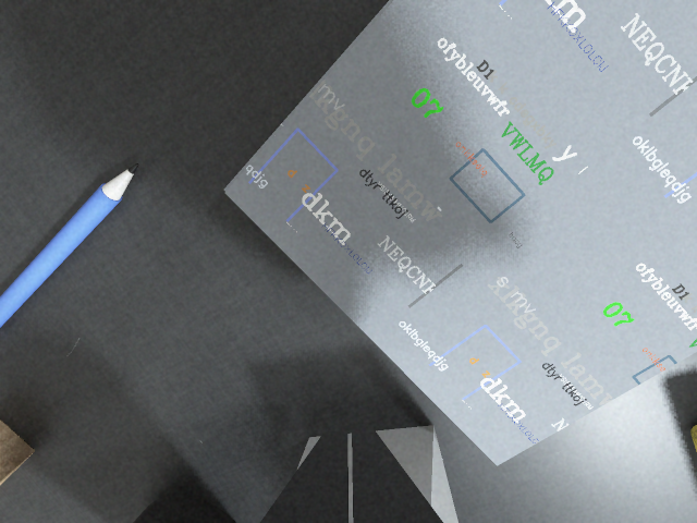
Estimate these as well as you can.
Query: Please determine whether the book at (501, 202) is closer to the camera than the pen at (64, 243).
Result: Yes
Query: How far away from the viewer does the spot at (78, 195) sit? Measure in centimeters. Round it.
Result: It's 17 cm away.
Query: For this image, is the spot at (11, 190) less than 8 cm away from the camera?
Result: No
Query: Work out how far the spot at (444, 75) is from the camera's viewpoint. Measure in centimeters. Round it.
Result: Looks like 11 cm.
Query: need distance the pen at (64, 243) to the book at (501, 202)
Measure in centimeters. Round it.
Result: About 15 cm apart.
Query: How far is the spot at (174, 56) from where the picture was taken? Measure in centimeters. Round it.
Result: That's 14 cm.
